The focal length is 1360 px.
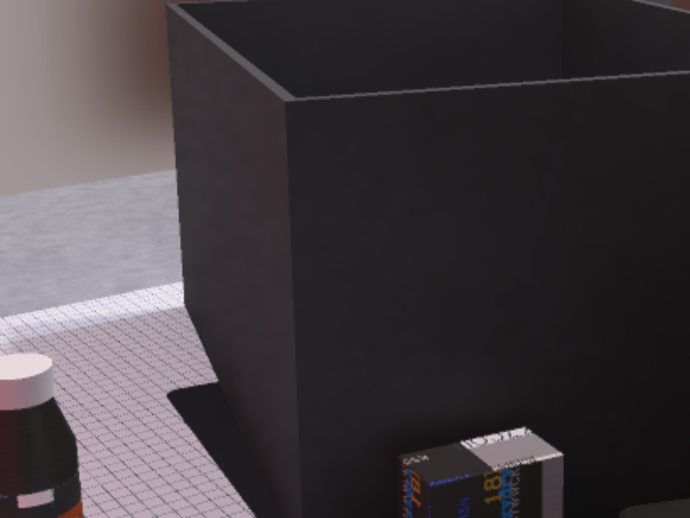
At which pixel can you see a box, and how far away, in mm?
[479,515], 596 mm

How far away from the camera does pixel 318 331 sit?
0.600 meters

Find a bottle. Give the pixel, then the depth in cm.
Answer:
(27, 507), 56.5 cm

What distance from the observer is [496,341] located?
0.624 m

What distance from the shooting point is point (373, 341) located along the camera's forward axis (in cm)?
60.8

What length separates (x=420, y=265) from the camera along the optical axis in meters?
0.604

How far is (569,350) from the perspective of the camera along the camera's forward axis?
635mm

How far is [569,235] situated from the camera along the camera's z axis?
61.8 centimetres

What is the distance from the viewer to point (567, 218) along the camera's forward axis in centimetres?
61.5

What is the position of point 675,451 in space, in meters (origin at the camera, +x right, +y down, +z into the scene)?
(0.162, 0.094, 0.665)

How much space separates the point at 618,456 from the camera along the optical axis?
658 mm

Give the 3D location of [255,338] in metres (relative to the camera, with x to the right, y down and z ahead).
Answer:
(-0.046, 0.041, 0.702)
